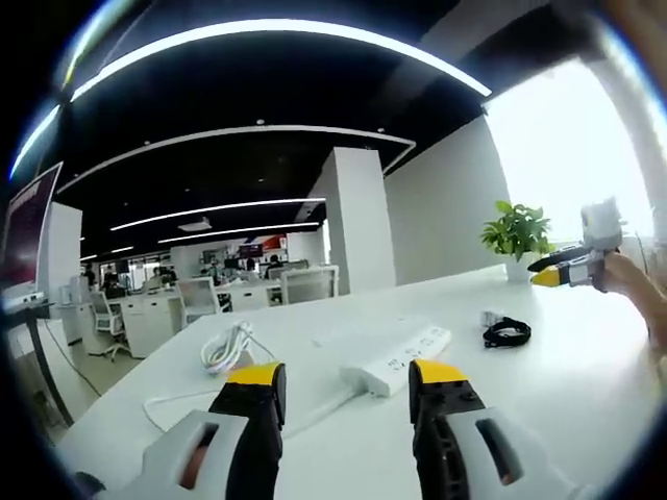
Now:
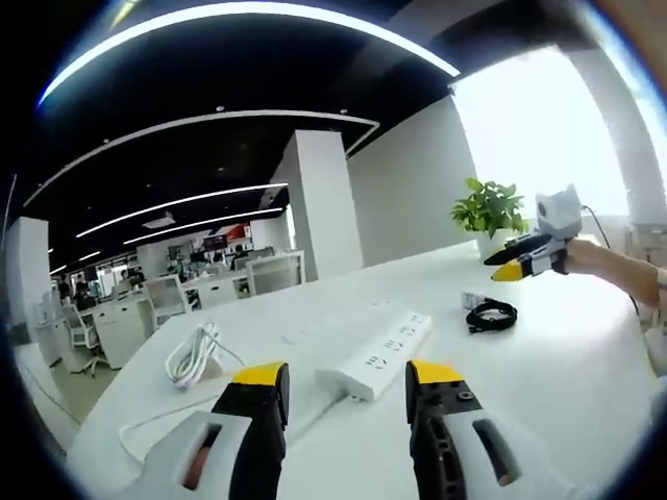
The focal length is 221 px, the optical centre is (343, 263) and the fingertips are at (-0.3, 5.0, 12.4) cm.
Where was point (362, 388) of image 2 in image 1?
[380, 385]
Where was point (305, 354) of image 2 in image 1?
[331, 355]
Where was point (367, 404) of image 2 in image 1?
[383, 400]
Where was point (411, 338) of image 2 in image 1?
[429, 347]
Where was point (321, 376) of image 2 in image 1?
[346, 373]
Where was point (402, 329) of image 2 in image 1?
[422, 340]
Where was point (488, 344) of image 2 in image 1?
[502, 358]
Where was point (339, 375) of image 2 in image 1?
[361, 372]
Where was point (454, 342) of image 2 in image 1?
[470, 355]
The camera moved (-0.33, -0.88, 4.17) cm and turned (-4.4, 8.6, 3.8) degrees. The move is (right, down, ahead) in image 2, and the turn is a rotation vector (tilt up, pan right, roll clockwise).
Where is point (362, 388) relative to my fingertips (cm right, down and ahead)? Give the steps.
Match in image 1: (380, 385)
Lens distortion: large, but it mostly cancels out here
Corrected for the turn = (380, 385) rotated by (4.4, -8.6, -3.8) degrees = (353, 361)
Disparity in y = 361 - 388 = -27 px
Pixels from centre = 361 - 263 = 98 px
Depth = (focal length · move down - pixels from centre · move ahead) / disparity = (221 · (-0.88) - 98 · 4.17) / (-27) = (-194.48 - 408.66) / (-27) = -603.14 / (-27) = 22.3 cm
Right of the camera ≈ 2.2 cm
Down from the camera ≈ 14.4 cm
Offset = (right, down, depth) - fingertips = (2.2, 14.4, 22.3) - (-0.3, 5.0, 12.4) = (2.5, 9.4, 9.9) cm
Between the fingers? no
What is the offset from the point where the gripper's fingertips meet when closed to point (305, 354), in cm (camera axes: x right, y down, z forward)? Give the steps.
Match in image 1: (331, 355)
Lens distortion: small
Corrected for the turn = (331, 355) rotated by (4.4, -8.6, -3.8) degrees = (304, 339)
Disparity in y = 339 - 354 = -15 px
Pixels from centre = 339 - 263 = 76 px
Depth = (focal length · move down - pixels from centre · move ahead) / disparity = (221 · (-0.88) - 76 · 4.17) / (-15) = (-194.48 - 316.92) / (-15) = -511.4 / (-15) = 34.1 cm
Right of the camera ≈ -6.3 cm
Down from the camera ≈ 15.2 cm
Offset = (right, down, depth) - fingertips = (-6.3, 15.2, 34.1) - (-0.3, 5.0, 12.4) = (-6.0, 10.2, 21.7) cm
Between the fingers? no
